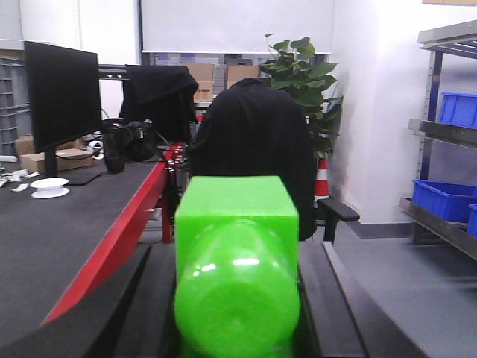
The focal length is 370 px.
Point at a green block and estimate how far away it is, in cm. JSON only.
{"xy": [237, 301], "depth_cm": 7.6}
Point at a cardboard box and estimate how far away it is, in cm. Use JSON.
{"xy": [32, 162], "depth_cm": 143.2}
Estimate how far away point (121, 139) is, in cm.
139.8
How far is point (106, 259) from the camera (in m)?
0.793
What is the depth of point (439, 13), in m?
2.345
